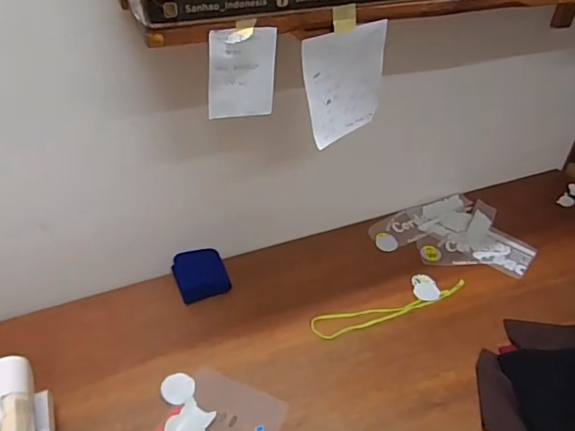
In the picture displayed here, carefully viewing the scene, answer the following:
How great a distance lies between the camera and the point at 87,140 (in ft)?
3.20

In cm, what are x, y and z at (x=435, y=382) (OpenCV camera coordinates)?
(28.6, 32.2, 92.1)

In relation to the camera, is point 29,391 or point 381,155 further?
point 381,155

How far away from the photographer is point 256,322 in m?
1.03

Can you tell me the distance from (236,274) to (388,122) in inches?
21.77

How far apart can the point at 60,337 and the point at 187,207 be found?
0.37 m

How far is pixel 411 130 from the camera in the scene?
1290mm

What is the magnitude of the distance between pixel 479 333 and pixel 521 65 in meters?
0.76

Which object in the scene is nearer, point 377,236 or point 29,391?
point 29,391

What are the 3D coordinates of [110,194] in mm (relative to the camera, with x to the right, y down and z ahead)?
(-371, -44, 1028)

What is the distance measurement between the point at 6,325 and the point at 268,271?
0.56 m

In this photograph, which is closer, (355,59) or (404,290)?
(355,59)

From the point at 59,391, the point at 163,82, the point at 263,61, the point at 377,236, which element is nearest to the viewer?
the point at 263,61

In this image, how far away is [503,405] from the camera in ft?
2.91

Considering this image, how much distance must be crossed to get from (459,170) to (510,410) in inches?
27.23

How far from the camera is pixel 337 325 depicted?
101.4 cm

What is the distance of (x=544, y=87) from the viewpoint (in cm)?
134.2

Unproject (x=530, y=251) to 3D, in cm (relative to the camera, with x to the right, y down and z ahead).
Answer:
(61.1, 8.9, 118.9)

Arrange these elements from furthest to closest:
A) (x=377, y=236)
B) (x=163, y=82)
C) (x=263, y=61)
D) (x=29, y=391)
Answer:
1. (x=377, y=236)
2. (x=163, y=82)
3. (x=29, y=391)
4. (x=263, y=61)

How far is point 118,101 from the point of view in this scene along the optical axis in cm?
97.6

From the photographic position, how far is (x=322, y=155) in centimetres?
118.9

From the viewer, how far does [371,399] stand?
89.5 cm

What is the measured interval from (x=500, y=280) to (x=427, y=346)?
280 mm
